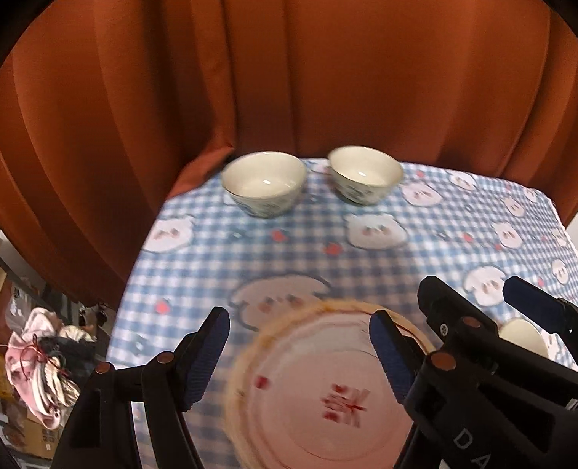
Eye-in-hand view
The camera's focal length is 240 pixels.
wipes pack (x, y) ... not found
the spot at pixel column 373, row 95–the checked tablecloth at column 429, row 242 distance ... 289 mm
range to the orange curtain at column 295, row 78 ... 349 mm
